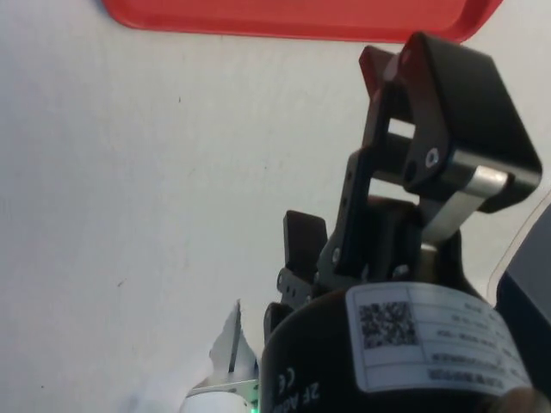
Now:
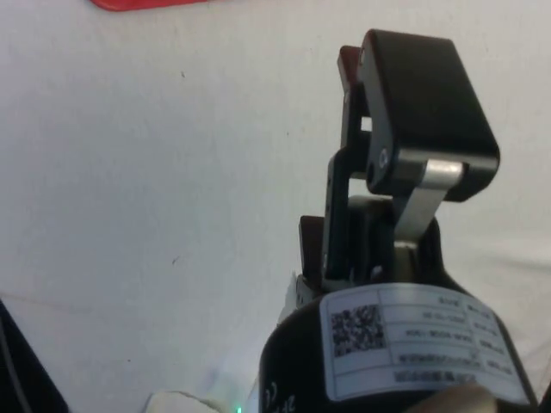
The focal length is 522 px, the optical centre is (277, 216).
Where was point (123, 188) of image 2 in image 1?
[86, 204]
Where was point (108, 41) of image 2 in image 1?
[112, 55]
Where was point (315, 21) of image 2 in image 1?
[315, 69]
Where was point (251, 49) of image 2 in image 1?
[252, 85]
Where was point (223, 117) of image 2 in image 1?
[209, 144]
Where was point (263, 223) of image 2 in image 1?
[221, 250]
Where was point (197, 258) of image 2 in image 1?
[146, 281]
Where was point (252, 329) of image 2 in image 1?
[184, 354]
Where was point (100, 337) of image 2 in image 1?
[16, 361]
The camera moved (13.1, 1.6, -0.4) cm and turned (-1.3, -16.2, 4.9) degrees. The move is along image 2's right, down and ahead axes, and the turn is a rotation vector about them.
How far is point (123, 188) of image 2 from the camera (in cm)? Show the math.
In image 1: (86, 204)
Lens distortion: small
Corrected for the turn = (86, 204) rotated by (1.3, 16.2, -4.9) degrees = (240, 202)
Disparity in x = 240 - 123 = 117 px
Pixels from centre = 240 - 277 = -37 px
Depth = (focal length * move right - pixels from centre * move ahead) / disparity = (522 * 13.1 - (-37) * (-0.4)) / 117 = (6838.2 - 14.8) / 117 = 6823.4 / 117 = 58.3 cm
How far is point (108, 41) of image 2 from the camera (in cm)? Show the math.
In image 1: (112, 55)
Lens distortion: small
Corrected for the turn = (112, 55) rotated by (1.3, 16.2, -4.9) degrees = (251, 58)
Disparity in x = 251 - 108 = 143 px
Pixels from centre = 251 - 277 = -26 px
Depth = (focal length * move right - pixels from centre * move ahead) / disparity = (522 * 13.1 - (-26) * (-0.4)) / 143 = (6838.2 - 10.4) / 143 = 6827.8 / 143 = 47.7 cm
